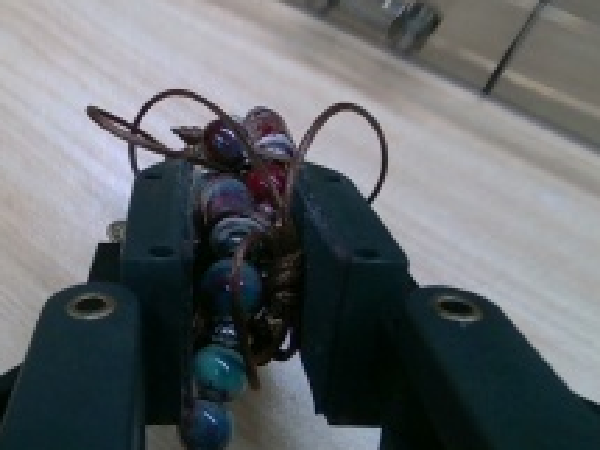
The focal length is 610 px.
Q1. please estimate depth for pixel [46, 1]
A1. I'd say 6.6 inches.

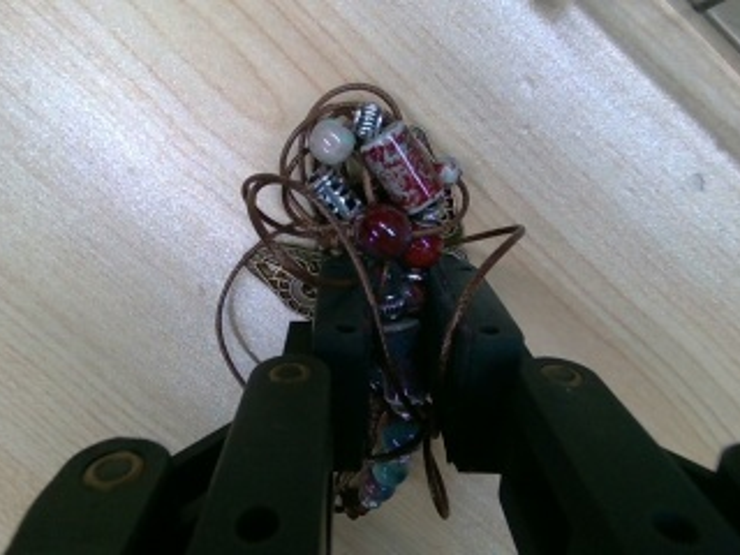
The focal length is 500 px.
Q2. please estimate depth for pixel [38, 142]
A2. I'd say 4.1 inches.

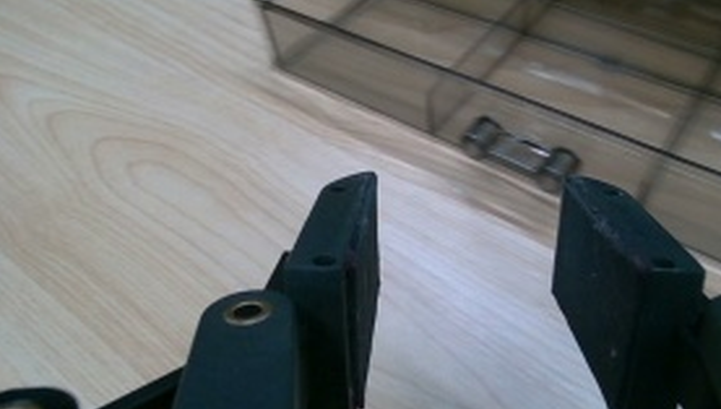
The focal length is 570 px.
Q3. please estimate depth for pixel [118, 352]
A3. I'd say 6.1 inches.

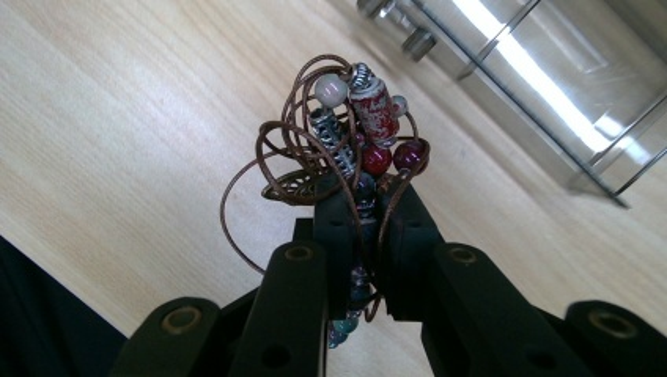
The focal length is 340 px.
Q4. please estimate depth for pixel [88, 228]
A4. I'd say 6.6 inches.

